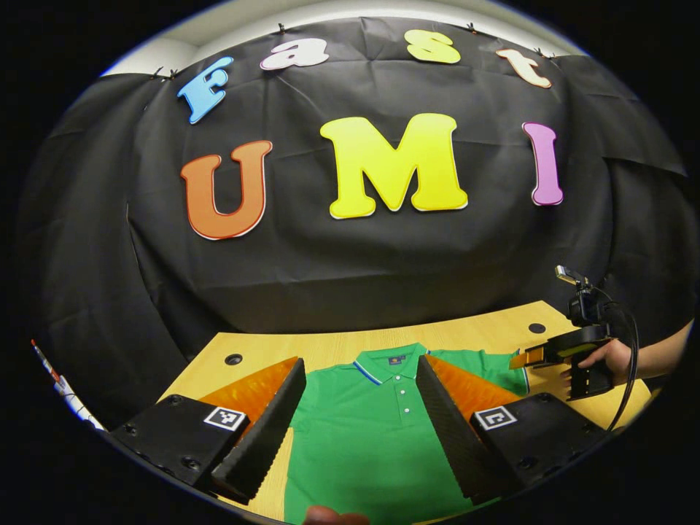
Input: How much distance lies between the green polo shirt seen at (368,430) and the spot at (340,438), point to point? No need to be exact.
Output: Approx. 5 cm
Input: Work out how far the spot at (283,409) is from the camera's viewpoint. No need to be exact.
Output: Approx. 9 cm
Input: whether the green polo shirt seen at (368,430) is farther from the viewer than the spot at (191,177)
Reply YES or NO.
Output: NO
